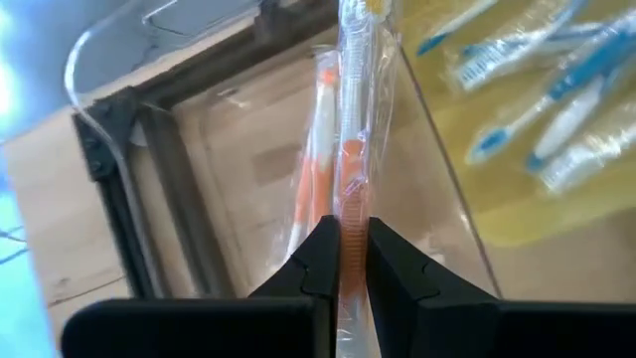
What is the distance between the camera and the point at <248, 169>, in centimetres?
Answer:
25.3 cm or so.
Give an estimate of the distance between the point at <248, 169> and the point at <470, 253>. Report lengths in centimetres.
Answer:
The distance is about 17.3 cm.
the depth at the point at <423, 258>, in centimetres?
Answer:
7.5 cm, roughly.
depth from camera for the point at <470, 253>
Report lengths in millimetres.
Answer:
Around 220 mm.
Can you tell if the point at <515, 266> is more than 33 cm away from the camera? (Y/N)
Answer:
N.
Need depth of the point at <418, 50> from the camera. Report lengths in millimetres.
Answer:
Roughly 219 mm.
